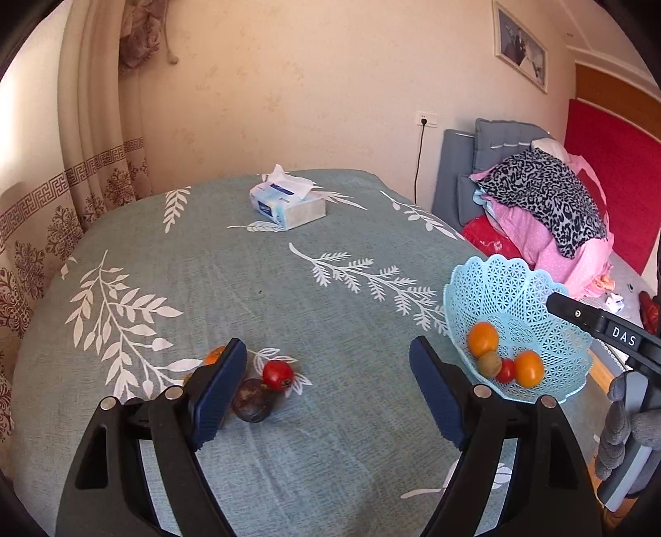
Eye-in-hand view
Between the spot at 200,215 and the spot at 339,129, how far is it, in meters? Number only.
0.984
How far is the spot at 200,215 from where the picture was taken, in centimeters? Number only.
45.7
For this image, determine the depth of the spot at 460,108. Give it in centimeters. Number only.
127.4
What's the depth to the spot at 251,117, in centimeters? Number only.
97.0
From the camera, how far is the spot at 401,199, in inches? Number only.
22.5
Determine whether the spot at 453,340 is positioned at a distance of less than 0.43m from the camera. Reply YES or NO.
YES.
